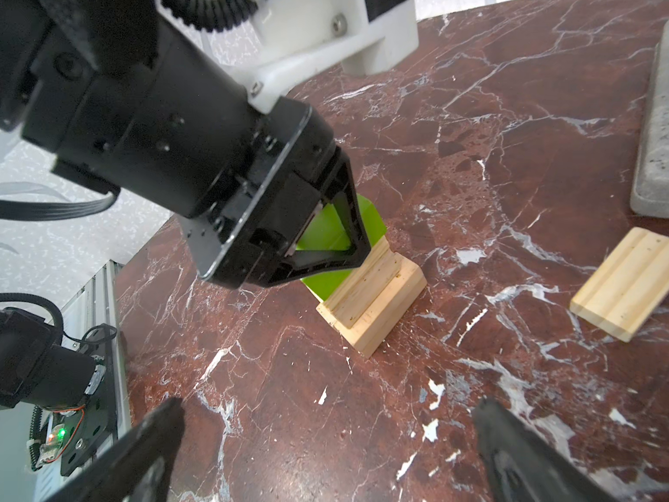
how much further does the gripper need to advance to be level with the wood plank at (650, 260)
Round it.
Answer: The wood plank at (650, 260): 0.08 m.
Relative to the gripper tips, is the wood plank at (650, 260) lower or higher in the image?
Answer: In the image, the wood plank at (650, 260) appears higher than the gripper tips.
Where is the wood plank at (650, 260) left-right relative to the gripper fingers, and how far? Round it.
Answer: I'd say 0.19 m to the right.
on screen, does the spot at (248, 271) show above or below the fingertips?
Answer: The spot at (248, 271) appears above the fingertips in the photo.
